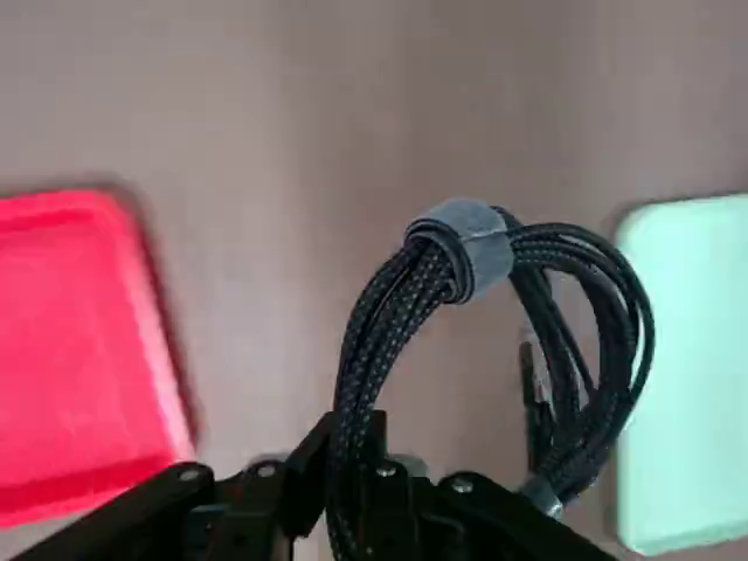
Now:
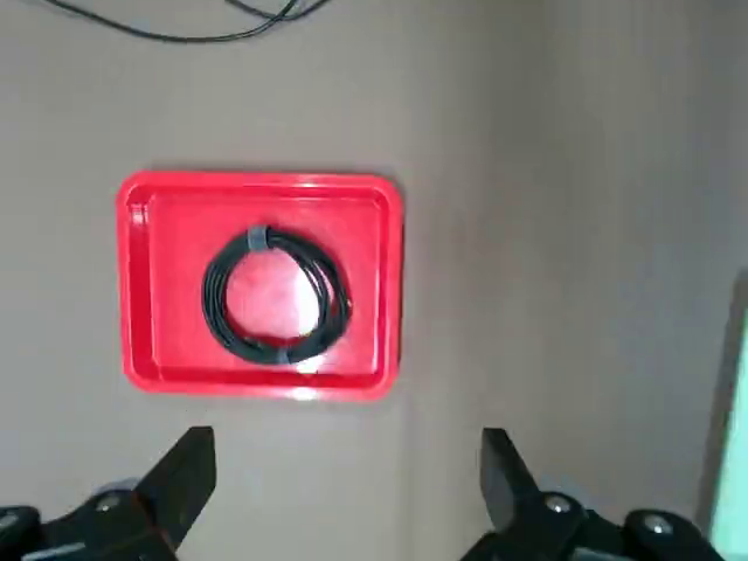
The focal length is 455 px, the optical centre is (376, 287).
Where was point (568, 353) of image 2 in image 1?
[427, 367]
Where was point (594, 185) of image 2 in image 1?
[415, 142]
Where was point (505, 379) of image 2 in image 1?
hidden
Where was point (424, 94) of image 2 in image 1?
[143, 48]
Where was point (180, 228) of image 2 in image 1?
out of view
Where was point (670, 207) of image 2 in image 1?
[519, 155]
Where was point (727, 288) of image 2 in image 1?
hidden
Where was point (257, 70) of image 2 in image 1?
out of view
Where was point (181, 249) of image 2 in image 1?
out of view
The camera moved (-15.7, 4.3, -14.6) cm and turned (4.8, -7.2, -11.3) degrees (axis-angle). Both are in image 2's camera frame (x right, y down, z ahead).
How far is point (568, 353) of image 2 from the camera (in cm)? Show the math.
Match in image 1: (427, 367)
Lens distortion: small
Corrected for the turn = (427, 367) rotated by (-4.8, 7.2, 11.3) degrees = (466, 423)
Disparity in x = 466 − 568 = -102 px
Pixels from centre = 466 − 376 = 90 px
Depth = (focal length × move right − pixels from centre × move ahead) / disparity = (455 × (-15.7) − 90 × (-14.6)) / (-102) = (-7143.5 − (-1314)) / (-102) = -5829.5 / (-102) = 57.2 cm
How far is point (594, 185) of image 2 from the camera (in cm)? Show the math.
Match in image 1: (415, 142)
Lens distortion: small
Corrected for the turn = (415, 142) rotated by (-4.8, 7.2, 11.3) degrees = (496, 196)
Disparity in x = 496 − 594 = -98 px
Pixels from centre = 496 − 376 = 120 px
Depth = (focal length × move right − pixels from centre × move ahead) / disparity = (455 × (-15.7) − 120 × (-14.6)) / (-98) = (-7143.5 − (-1752)) / (-98) = -5391.5 / (-98) = 55.0 cm
